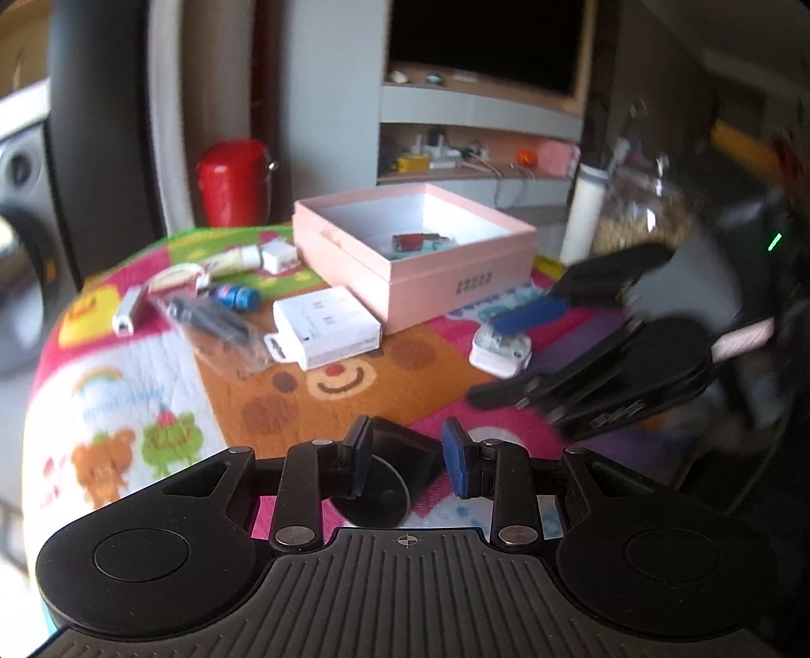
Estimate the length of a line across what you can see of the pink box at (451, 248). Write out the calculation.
Physical size ≈ 23.9 cm
Edges: (315, 271), (536, 234)
Apparent size = √((536 − 315)² + (271 − 234)²) = 224 px
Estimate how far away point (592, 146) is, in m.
2.626
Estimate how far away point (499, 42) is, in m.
1.772
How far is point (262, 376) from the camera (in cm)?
27.0
